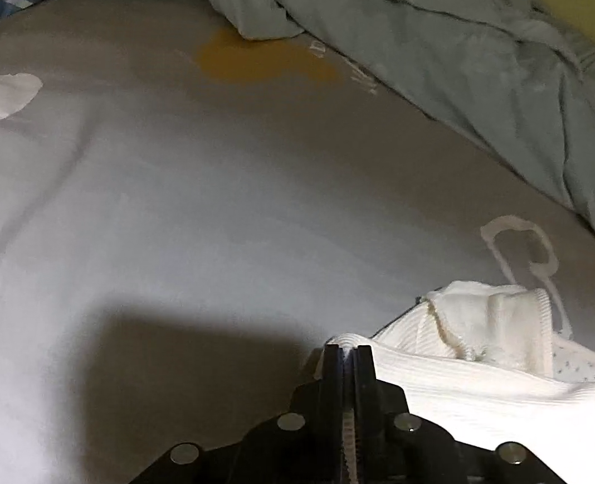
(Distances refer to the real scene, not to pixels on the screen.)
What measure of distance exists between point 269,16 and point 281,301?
287mm

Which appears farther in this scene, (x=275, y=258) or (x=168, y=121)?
(x=168, y=121)

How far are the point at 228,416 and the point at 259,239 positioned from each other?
0.07 meters

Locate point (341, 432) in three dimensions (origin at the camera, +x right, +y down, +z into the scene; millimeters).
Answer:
(9, 44, 71)

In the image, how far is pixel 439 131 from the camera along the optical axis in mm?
309

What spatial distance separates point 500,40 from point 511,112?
0.10 m

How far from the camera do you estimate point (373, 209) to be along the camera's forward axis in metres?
0.19

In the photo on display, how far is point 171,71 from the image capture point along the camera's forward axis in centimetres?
19.5

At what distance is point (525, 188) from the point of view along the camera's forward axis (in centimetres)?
32.7

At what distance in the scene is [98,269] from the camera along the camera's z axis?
10.9cm

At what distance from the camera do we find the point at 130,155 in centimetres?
14.3

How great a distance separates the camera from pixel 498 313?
16.2 centimetres

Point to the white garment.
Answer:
[539, 412]

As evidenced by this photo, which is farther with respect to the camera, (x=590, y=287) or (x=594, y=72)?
(x=594, y=72)

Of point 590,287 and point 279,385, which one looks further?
point 590,287

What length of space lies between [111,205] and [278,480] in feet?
0.38

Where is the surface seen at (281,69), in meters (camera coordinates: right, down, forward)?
(-0.016, -0.137, 0.251)

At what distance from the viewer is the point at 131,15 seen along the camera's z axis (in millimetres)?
231
